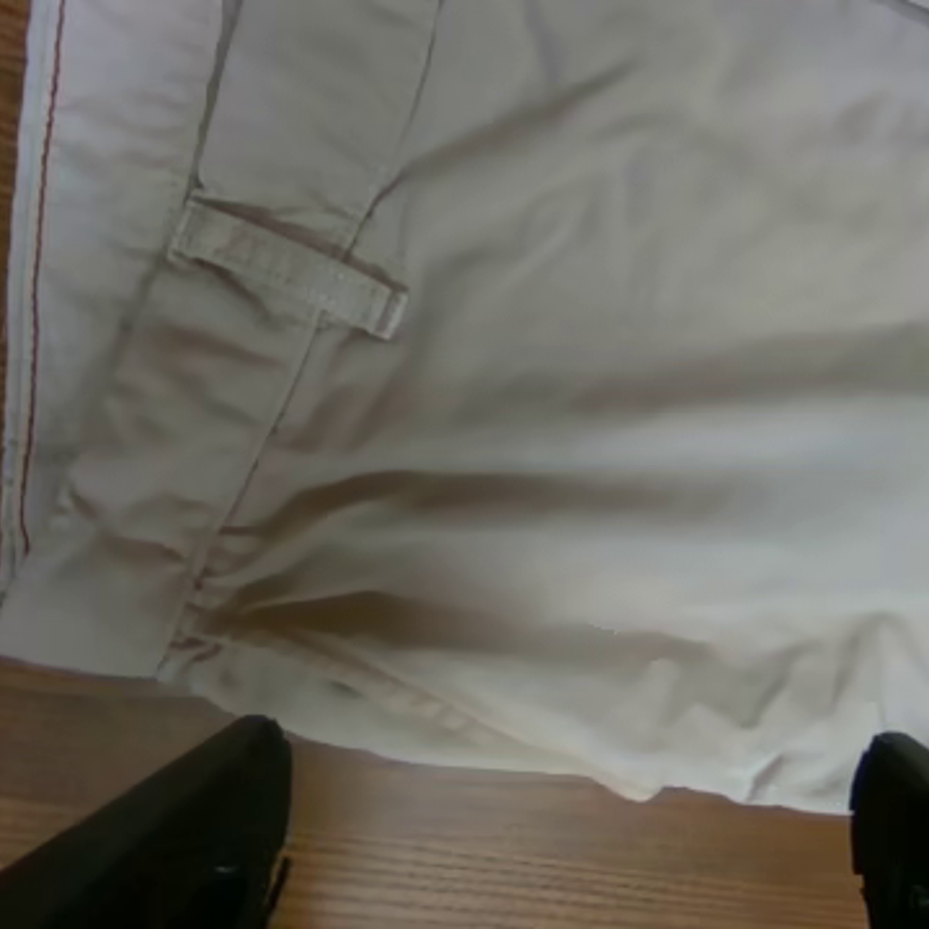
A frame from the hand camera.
How far away from the viewer does the beige cloth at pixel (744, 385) sit? In inches, please. 8.7
Does the beige cloth sit on the left-hand side of the gripper in this picture? Yes or no? no
